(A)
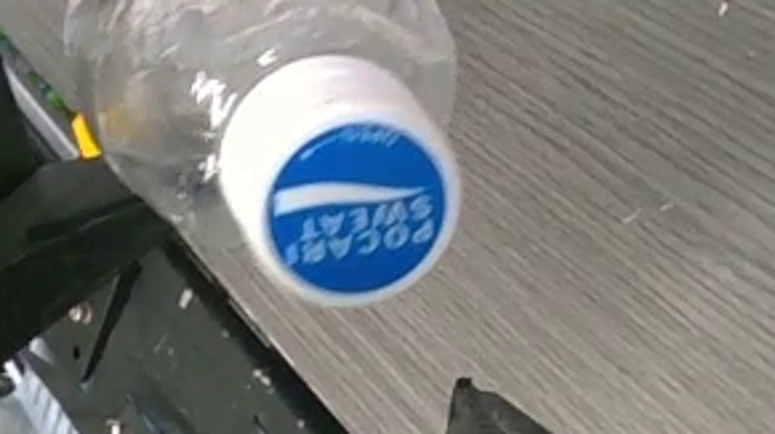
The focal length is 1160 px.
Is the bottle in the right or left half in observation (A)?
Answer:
left
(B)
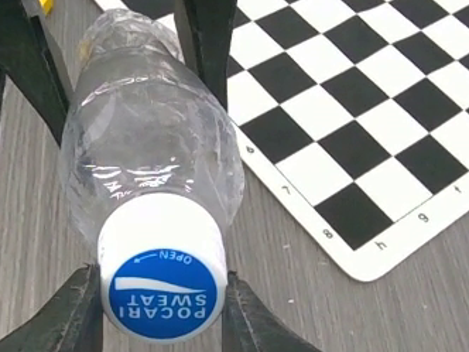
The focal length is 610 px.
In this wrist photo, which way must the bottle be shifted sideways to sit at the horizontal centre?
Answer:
right
